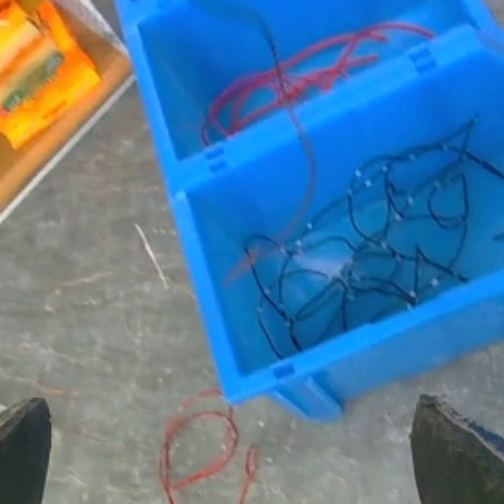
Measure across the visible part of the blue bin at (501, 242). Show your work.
True size ≈ 17.7 cm
Opposite edges: (324, 95), (451, 358)
Size in the image = √((451 − 324)² + (358 − 95)²) = 292 px
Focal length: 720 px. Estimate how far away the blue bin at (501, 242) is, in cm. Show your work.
Distance from the camera = focal length × true size / size in the image = 720 × 17.7 / 292 = 43.6 cm
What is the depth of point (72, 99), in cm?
64.4
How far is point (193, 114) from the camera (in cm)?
55.5
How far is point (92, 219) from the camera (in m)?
0.610
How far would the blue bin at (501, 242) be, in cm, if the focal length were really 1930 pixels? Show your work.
Distance from the camera = focal length × true size / size in the image = 1930 × 17.7 / 292 = 117.0 cm
